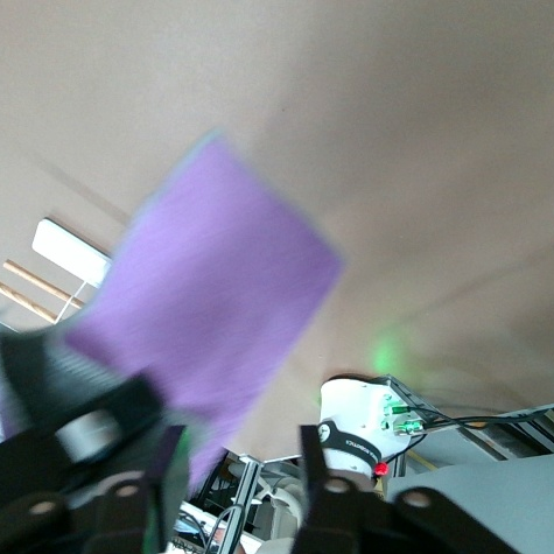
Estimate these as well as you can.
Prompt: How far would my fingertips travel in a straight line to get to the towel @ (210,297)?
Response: 10.5cm.

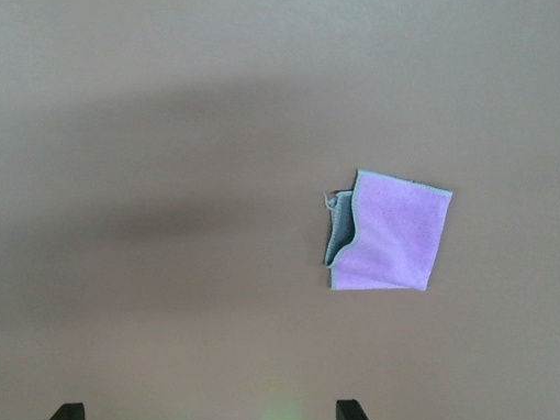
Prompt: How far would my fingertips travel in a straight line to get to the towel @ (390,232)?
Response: 38.4cm.

